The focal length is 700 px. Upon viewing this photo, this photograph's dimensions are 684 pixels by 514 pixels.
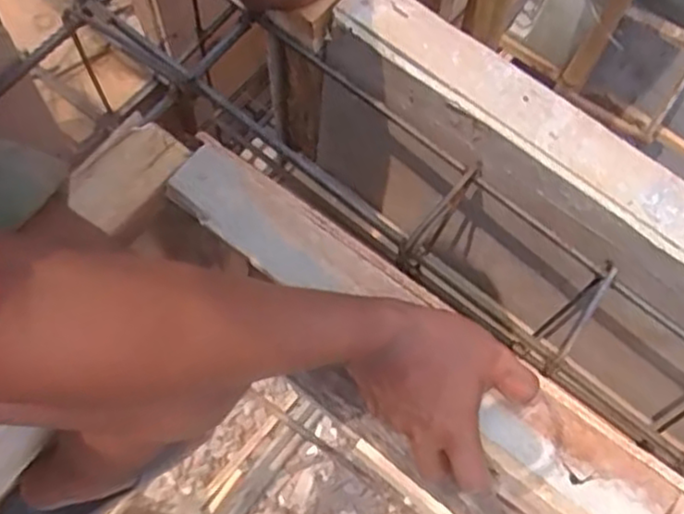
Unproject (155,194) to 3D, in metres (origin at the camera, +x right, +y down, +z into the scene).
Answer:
(-0.148, -0.049, 0.551)

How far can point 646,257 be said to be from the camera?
0.58 m

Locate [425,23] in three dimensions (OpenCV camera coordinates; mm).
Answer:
(73, -203, 606)

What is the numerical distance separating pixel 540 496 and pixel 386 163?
389 mm

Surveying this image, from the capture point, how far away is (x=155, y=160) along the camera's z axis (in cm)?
55.9

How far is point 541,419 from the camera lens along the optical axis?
0.50m

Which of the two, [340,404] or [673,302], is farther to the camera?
[340,404]

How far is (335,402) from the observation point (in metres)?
0.77

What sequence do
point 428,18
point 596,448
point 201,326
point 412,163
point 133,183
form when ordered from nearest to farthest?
point 201,326 < point 596,448 < point 133,183 < point 428,18 < point 412,163

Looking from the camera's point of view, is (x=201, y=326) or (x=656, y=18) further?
(x=656, y=18)

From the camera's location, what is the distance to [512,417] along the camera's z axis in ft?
1.64

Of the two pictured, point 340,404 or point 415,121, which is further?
point 340,404

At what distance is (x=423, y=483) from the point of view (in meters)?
0.74

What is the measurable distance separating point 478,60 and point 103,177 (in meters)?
0.33

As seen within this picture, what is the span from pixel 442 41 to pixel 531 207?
0.17 m

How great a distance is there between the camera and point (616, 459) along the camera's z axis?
19.75 inches

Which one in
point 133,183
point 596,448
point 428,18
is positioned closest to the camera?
point 596,448

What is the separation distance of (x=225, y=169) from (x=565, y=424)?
1.050 ft

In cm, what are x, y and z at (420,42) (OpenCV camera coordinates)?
(6.7, -18.5, 59.9)

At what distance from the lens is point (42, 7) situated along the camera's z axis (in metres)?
0.88

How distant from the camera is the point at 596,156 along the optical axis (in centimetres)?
57.6

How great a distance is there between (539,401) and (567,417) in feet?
0.08

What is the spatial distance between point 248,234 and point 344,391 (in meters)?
0.30
